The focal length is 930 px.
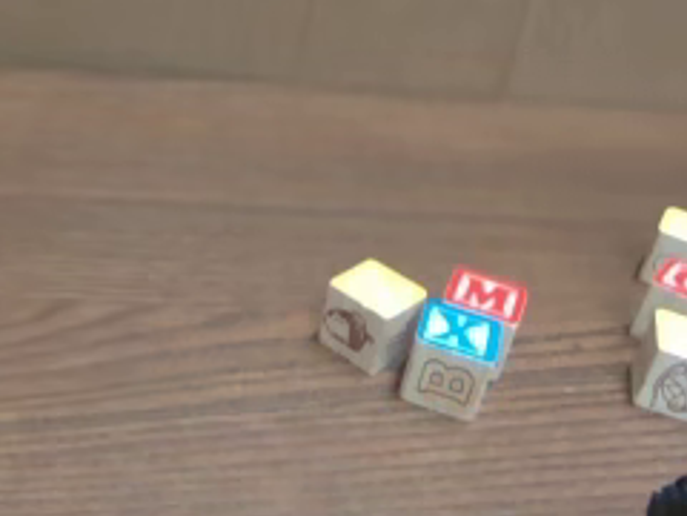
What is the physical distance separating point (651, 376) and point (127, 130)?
29.9 centimetres

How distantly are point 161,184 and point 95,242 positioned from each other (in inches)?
2.64

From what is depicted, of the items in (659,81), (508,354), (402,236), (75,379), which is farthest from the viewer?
(659,81)

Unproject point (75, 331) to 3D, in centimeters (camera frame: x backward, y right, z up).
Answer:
(-36.9, -10.9, -3.0)

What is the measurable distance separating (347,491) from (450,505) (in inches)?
1.40

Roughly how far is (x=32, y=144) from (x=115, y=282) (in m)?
0.132

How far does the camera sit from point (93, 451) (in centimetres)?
32.0

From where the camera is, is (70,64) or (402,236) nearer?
(402,236)

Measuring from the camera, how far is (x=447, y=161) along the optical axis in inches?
22.44

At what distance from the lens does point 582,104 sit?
69.3 centimetres

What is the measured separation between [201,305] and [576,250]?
8.21 inches

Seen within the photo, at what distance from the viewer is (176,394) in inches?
13.91

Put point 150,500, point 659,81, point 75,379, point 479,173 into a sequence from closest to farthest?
point 150,500 → point 75,379 → point 479,173 → point 659,81

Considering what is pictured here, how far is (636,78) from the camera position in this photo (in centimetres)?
69.7

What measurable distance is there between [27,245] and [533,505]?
0.774ft

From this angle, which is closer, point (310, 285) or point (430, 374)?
point (430, 374)

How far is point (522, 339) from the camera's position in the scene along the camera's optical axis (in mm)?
435

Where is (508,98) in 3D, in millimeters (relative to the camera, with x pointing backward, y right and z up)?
(-674, 110, 111)

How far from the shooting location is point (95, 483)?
1.015 feet

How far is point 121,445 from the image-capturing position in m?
0.326

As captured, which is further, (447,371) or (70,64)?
(70,64)

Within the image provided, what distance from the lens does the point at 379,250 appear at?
0.473 metres

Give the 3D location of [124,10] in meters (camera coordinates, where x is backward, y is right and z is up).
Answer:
(-0.579, -0.141, 0.160)
